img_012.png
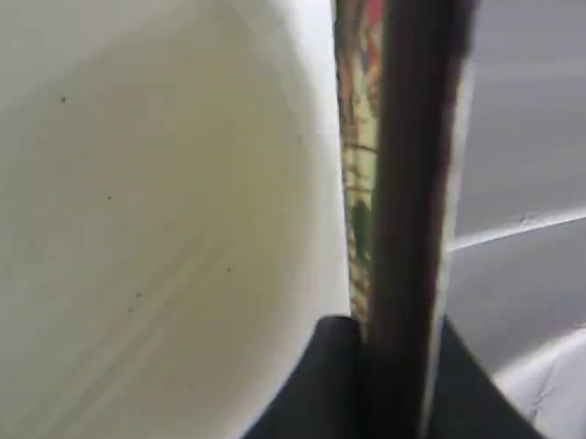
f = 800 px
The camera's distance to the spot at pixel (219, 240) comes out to 33.0 cm.
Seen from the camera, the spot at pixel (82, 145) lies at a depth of 23.7 cm.
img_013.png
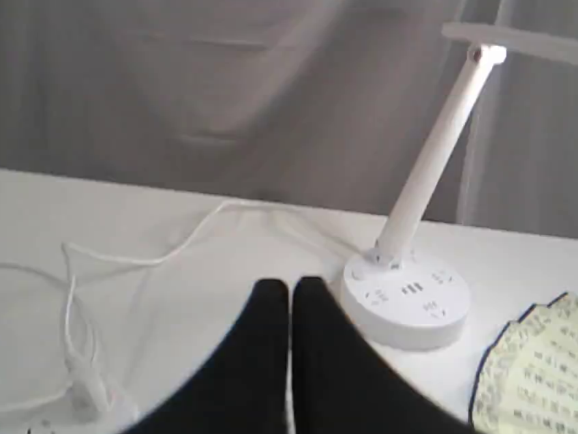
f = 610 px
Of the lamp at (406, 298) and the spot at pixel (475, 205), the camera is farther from the spot at pixel (475, 205).
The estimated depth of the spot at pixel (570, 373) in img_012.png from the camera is 177.2 cm.
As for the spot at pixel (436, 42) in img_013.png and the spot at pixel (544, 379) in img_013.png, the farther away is the spot at pixel (436, 42) in img_013.png.
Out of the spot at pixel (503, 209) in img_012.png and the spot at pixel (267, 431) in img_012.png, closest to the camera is the spot at pixel (267, 431) in img_012.png.
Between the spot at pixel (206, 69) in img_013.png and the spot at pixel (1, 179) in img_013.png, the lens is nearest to the spot at pixel (1, 179) in img_013.png.
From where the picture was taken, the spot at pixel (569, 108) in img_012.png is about 134.8 cm away.
